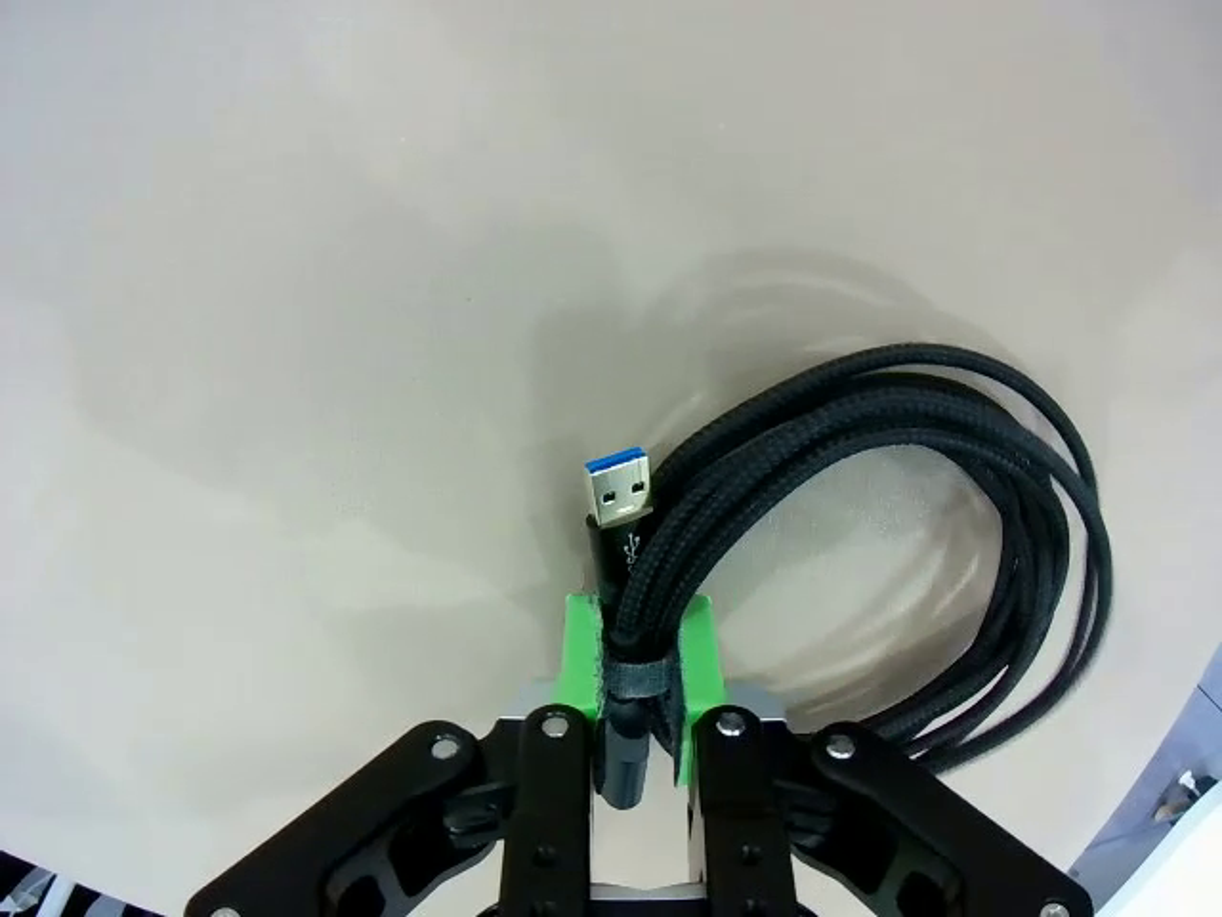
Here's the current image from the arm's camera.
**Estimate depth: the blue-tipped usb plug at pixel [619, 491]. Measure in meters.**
It's 0.128 meters away.

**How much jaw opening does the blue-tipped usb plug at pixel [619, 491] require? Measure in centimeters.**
Just about 1.1 centimeters.

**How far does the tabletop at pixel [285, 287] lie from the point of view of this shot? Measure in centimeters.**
Maybe 12.8 centimeters.

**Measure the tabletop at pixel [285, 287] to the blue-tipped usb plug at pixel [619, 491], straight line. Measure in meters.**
Roughly 0.081 meters in a straight line.

